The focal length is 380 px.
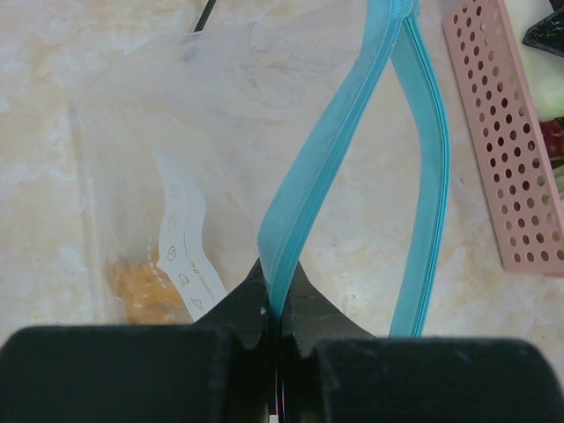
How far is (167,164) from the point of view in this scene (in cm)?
32.6

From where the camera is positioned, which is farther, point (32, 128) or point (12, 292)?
point (32, 128)

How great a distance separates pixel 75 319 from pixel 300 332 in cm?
28.3

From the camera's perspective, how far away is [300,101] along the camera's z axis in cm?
35.1

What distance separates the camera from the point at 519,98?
0.31 m

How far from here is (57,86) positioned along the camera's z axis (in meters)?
0.32

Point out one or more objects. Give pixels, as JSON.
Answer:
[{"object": "clear bag", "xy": [163, 115]}]

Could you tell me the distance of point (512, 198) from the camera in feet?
1.08

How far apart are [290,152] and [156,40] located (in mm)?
160

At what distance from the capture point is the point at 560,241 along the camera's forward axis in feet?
0.95

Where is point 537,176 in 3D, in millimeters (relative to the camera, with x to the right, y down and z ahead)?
(202, -28, 301)

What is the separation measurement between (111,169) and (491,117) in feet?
1.10

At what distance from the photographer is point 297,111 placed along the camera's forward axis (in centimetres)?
34.9

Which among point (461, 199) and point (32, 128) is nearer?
point (32, 128)

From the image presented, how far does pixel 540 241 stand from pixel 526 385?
1.106 ft

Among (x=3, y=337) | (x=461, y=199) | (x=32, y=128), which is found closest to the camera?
(x=3, y=337)

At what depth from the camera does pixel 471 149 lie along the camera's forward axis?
0.38m

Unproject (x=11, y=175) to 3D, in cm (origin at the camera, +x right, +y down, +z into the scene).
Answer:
(-22.0, -2.9, 30.4)
